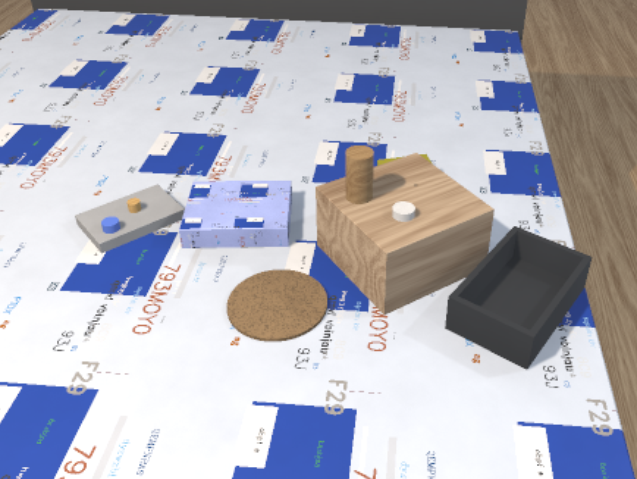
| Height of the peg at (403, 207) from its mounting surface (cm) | 0.9 |
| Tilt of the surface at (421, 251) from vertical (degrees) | 0 |
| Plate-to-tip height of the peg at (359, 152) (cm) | 5.3 |
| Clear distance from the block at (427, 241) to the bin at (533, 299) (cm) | 1.1 |
